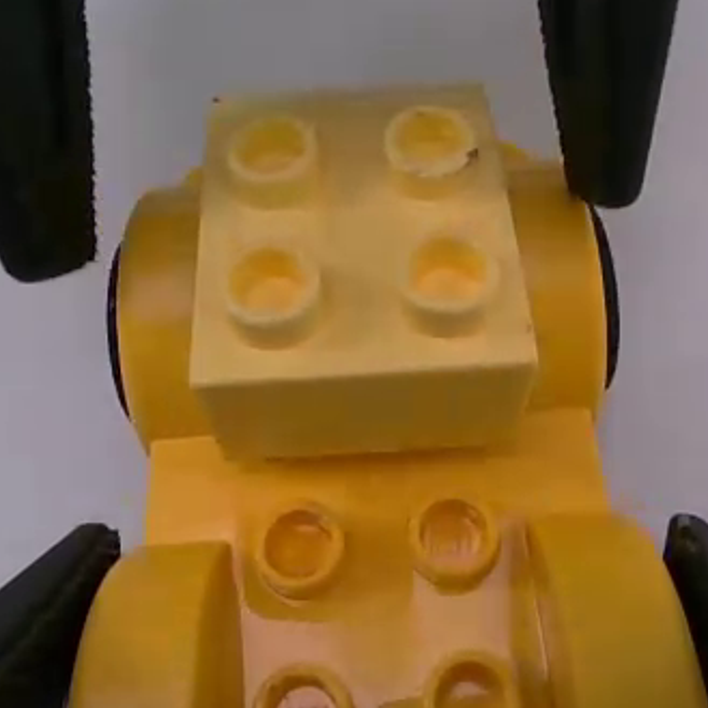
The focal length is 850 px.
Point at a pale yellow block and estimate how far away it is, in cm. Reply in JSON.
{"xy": [362, 239], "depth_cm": 8.5}
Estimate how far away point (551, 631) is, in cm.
7.8
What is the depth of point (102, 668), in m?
0.073
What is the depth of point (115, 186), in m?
0.145
